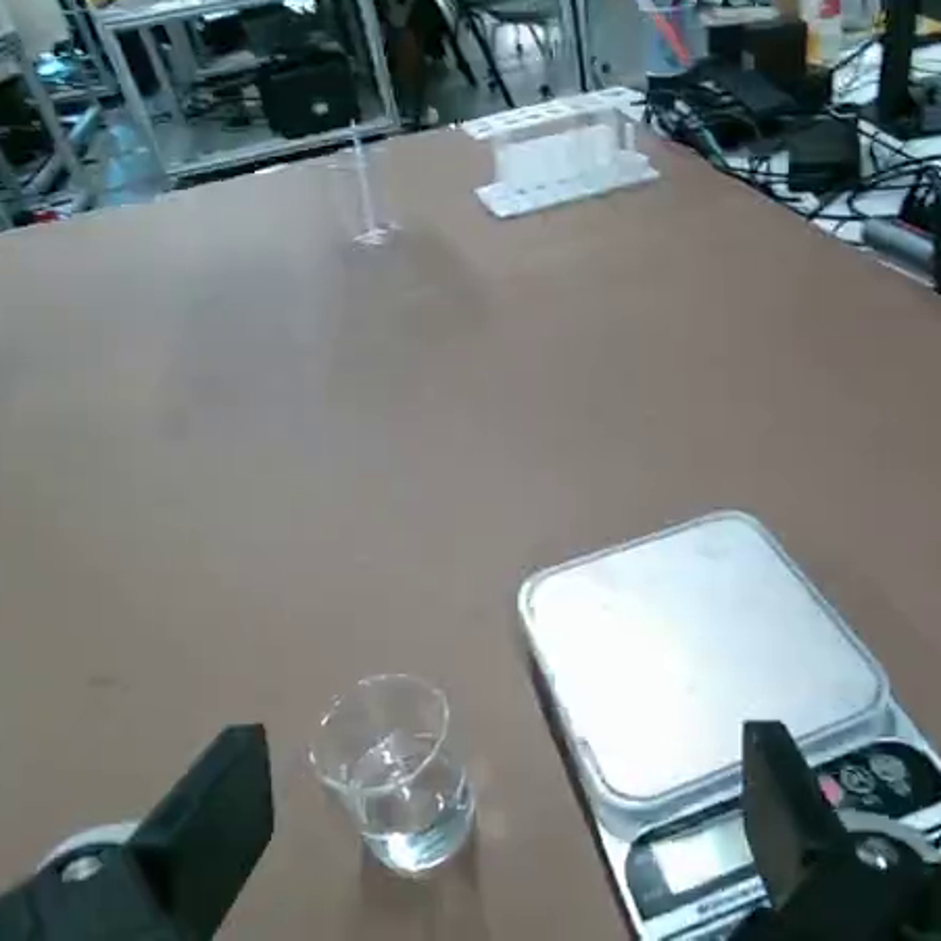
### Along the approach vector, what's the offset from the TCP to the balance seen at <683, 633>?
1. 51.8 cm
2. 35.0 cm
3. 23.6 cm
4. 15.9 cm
3. 23.6 cm

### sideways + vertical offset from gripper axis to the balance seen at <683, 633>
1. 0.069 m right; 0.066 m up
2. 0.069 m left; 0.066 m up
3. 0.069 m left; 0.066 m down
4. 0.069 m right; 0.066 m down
4. 0.069 m right; 0.066 m down

